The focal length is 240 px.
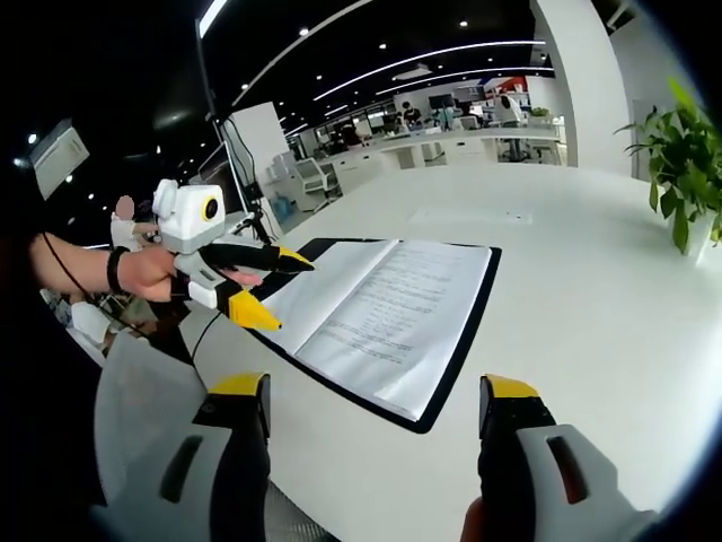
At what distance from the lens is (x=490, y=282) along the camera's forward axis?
309 millimetres

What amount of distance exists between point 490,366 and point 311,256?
0.46 m

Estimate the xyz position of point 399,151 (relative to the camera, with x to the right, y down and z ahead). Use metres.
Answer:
(0.394, -1.653, 2.848)

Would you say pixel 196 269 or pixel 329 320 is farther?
pixel 329 320

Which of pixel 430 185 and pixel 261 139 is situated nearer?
pixel 430 185

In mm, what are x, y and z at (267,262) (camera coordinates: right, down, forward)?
(-123, -17, 268)

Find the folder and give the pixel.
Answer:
(395, 306)

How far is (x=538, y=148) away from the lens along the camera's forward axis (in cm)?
280.1

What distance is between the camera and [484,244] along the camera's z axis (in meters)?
0.39

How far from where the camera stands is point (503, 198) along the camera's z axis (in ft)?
1.75

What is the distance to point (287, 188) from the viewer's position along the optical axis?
12.251ft

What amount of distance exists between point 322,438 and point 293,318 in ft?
0.68

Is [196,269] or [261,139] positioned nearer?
[196,269]

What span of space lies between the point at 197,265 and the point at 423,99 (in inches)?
250.00

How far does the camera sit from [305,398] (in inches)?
9.74

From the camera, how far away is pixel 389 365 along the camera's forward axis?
0.24 m

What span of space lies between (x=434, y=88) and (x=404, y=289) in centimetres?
636.4

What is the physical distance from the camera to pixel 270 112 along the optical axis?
3.77m
